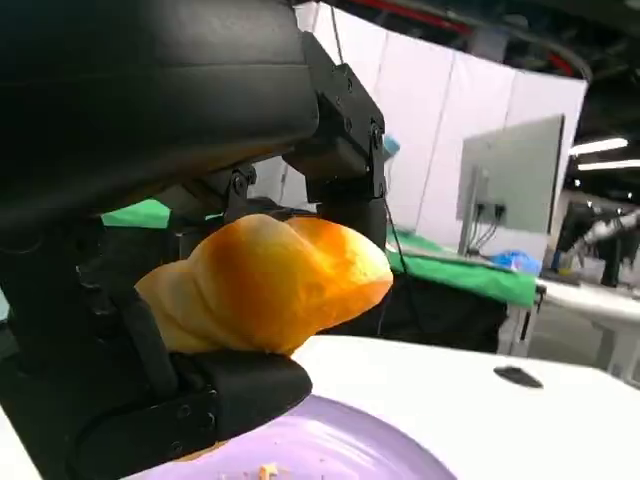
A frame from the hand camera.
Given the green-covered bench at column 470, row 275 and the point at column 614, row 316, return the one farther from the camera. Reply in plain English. When the green-covered bench at column 470, row 275 and the point at column 614, row 316 are compared by camera distance, the farther is the point at column 614, row 316.
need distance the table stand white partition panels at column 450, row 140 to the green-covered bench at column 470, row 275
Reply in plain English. The direct distance between the table stand white partition panels at column 450, row 140 and the green-covered bench at column 470, row 275 works out to 1.50 meters.
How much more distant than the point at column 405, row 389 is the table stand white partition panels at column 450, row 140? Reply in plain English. The front-to-back separation from the point at column 405, row 389 back to the table stand white partition panels at column 450, row 140 is 1.74 meters.
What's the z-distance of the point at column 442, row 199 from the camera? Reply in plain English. In camera coordinates, the point at column 442, row 199 has a depth of 2.16 meters.
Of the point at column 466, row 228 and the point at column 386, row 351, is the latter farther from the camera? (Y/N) N
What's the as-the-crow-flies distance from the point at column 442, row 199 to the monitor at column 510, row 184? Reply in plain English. The distance separating the point at column 442, row 199 and the monitor at column 510, row 184 is roughly 0.83 meters.
